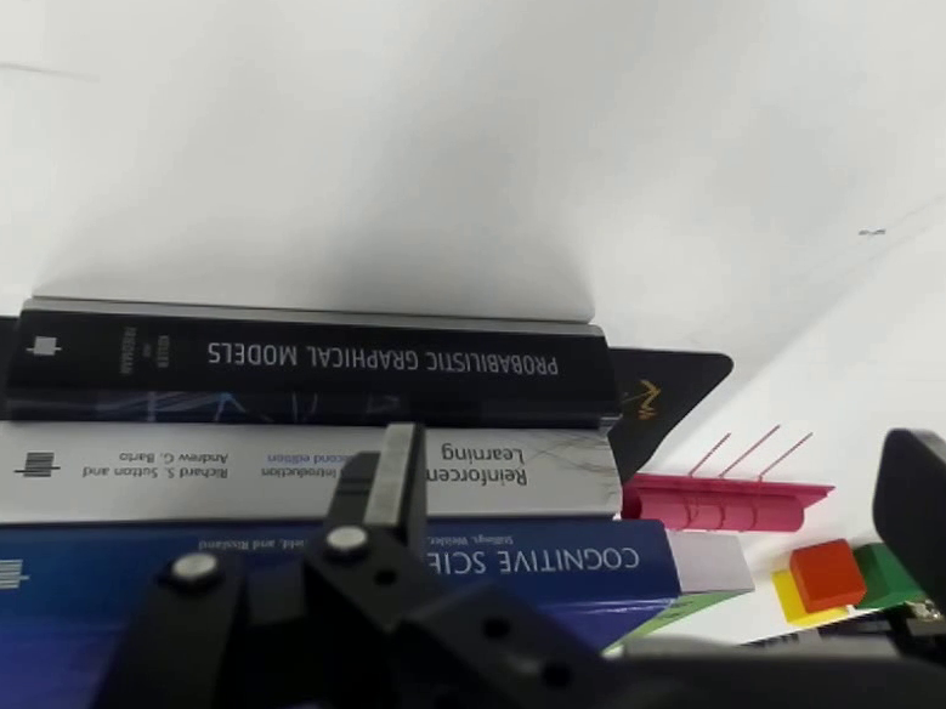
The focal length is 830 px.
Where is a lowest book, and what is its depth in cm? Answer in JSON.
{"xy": [123, 362], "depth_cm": 30.4}
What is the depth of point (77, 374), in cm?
29.6
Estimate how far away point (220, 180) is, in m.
0.278
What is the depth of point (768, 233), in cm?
35.1
